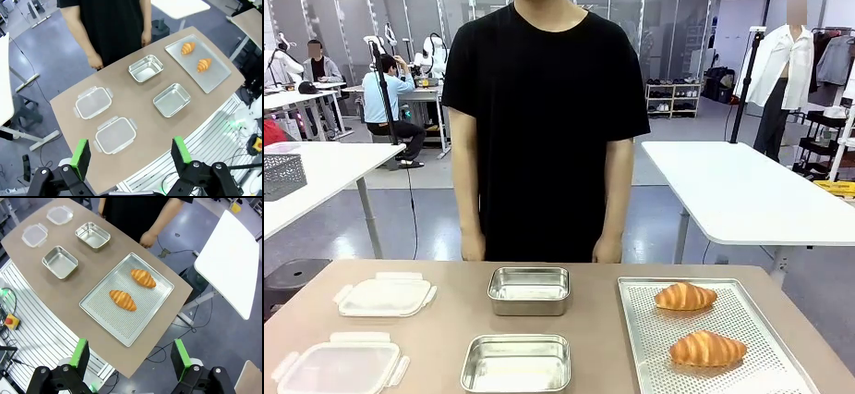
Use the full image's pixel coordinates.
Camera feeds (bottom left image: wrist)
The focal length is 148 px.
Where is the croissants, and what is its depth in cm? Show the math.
Location: (122, 300)
Opposite edges: (109, 295), (135, 304)
Size in pixels = √((135 - 109)² + (304 - 295)²) = 28 px
Physical size ≈ 13.0 cm
Depth = focal length × physical size / size in pixels = 148 × 13.0 / 28 = 68.7 cm
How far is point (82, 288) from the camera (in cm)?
70.0
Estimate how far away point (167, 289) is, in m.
0.78
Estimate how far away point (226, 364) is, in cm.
162.8
